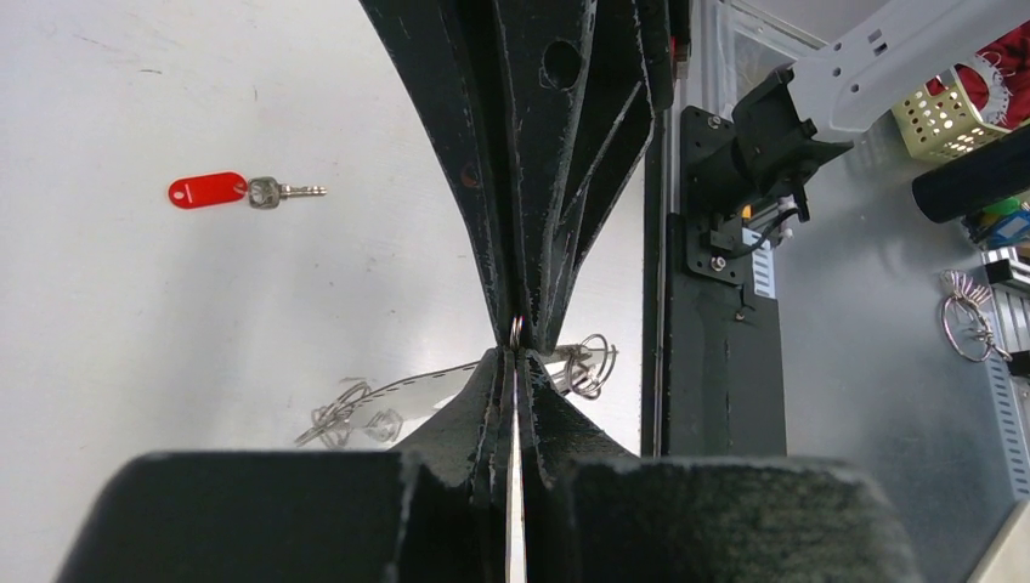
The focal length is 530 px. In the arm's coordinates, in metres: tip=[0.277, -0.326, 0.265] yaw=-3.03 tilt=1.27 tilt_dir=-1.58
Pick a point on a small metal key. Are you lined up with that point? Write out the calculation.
Small metal key: pixel (266, 191)
Spot straight below the gripper: (392, 441)
Offset right in the image ≈ -0.106 m
Offset up in the image ≈ 0.170 m
Image right, in the arm's axes = (cos(yaw), sin(yaw)) = (cos(-3.03), sin(-3.03)) = (-0.994, -0.111)
Image up, in the arm's axes = (-sin(yaw), cos(yaw)) = (0.111, -0.994)
Move = offset right × image right + offset up × image up = -0.106 × (-0.994, -0.111) + 0.170 × (0.111, -0.994) = (0.124, -0.157) m
Goal = tip + move = (0.277, -0.326) + (0.124, -0.157) = (0.401, -0.483) m
Distance to move = √(0.124² + (-0.157)²) = 0.200 m
Lined up (within 0.02 m)? 0.200 ≥ 0.02, so no
